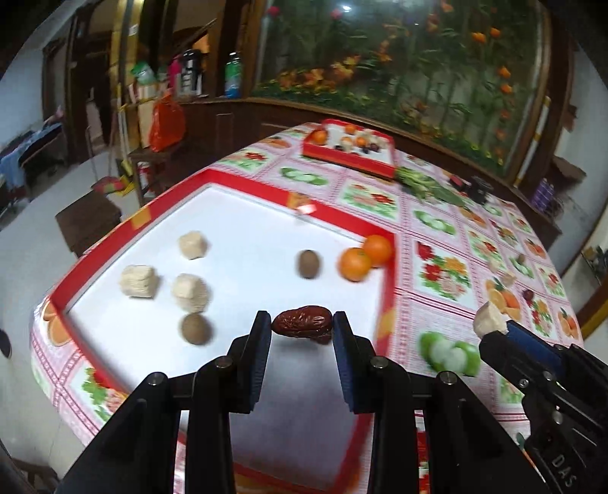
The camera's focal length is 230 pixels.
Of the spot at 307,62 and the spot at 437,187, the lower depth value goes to the spot at 437,187.
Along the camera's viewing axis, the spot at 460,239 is 31 centimeters out.
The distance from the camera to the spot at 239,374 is 7 centimeters.
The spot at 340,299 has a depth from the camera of 19 centimeters.
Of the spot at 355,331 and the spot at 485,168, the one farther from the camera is the spot at 485,168.
